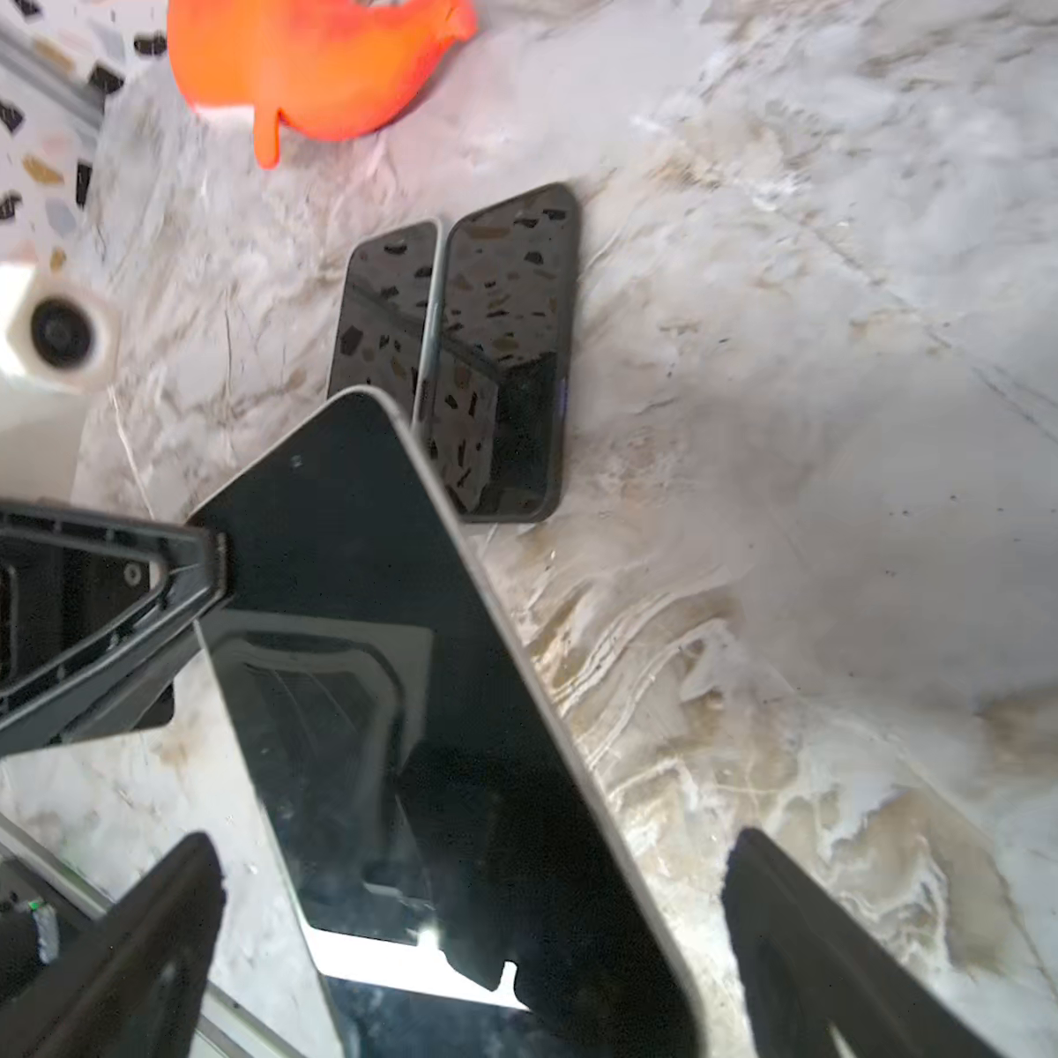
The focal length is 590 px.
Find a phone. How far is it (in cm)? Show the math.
Location: (495, 394)
Edges: (484, 520), (509, 199)
Apparent size = √((509 - 484)² + (520 - 199)²) = 322 px
Physical size ≈ 14.8 cm
Depth = focal length × physical size / apparent size = 590 × 14.8 / 322 = 27.1 cm
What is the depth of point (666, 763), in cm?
21.4
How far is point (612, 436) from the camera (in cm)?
24.8
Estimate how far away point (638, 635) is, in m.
0.227
